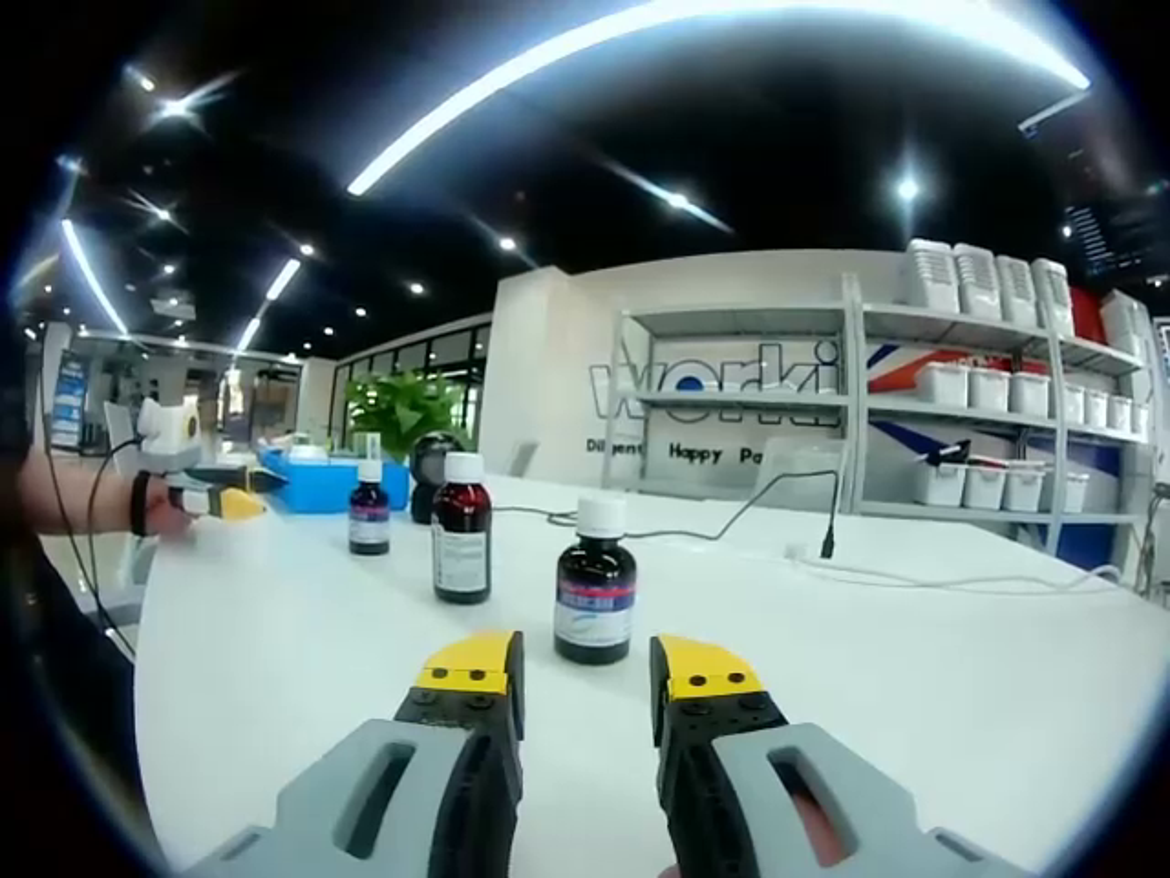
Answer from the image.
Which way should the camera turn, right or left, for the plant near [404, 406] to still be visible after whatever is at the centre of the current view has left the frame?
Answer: left
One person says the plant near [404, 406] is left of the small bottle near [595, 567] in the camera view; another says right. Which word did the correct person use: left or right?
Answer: left
